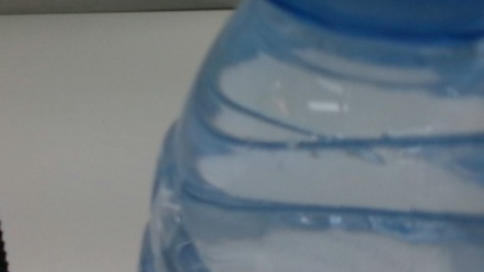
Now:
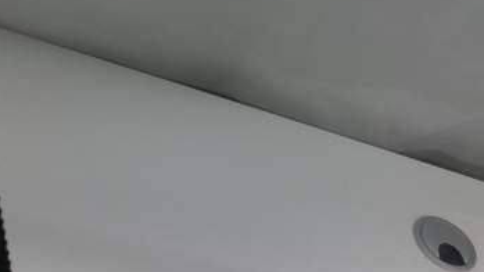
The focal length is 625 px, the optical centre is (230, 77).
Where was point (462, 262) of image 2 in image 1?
out of view
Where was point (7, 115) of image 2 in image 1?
out of view
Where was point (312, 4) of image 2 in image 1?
out of view
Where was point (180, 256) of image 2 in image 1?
out of view
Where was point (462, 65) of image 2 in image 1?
out of view
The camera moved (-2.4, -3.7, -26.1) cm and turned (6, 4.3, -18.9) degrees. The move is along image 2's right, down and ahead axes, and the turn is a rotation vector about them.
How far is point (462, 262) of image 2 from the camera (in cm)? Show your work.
Same point in image 1: out of view, so can't triangulate
Depth by eye: about 52.9 cm
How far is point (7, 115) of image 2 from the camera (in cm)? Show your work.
Same point in image 1: out of view, so can't triangulate
Depth by eye: about 49.2 cm
